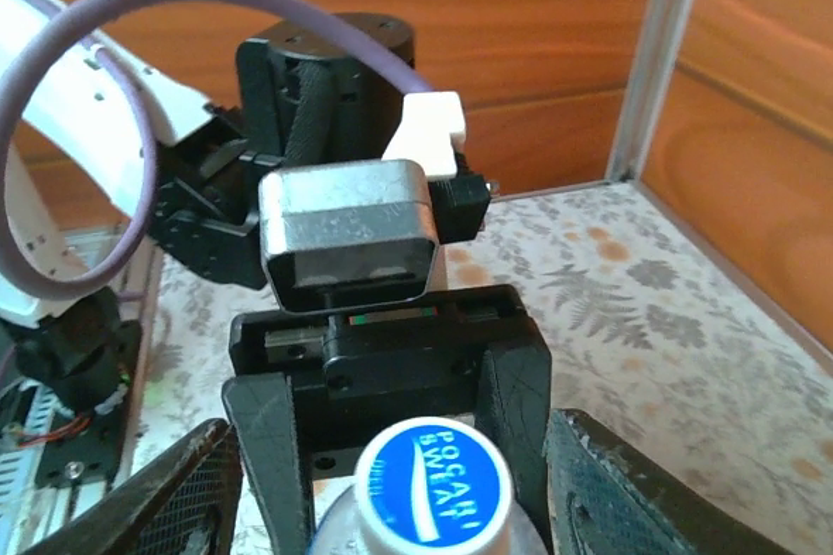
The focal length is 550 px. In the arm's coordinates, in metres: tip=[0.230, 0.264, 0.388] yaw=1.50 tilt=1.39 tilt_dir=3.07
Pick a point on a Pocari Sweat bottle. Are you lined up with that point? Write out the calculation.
Pocari Sweat bottle: at (429, 517)
Where the gripper would land if lowered straight down: (394, 473)
Error right in the image ≈ 0.006 m
Error up in the image ≈ -0.008 m
Image right, in the arm's axes = (cos(yaw), sin(yaw)) = (cos(1.50), sin(1.50)) = (0.071, 0.997)
Image up, in the arm's axes = (-sin(yaw), cos(yaw)) = (-0.997, 0.071)
Move = error right · image right + error up · image up = 0.006 · (0.071, 0.997) + (-0.008) · (-0.997, 0.071) = (0.008, 0.005) m
Goal = tip + move = (0.230, 0.264) + (0.008, 0.005) = (0.238, 0.269) m
Distance to move = √(0.008² + 0.005²) = 0.009 m
Lined up (within 0.02 m)? 0.009 < 0.02, so yes
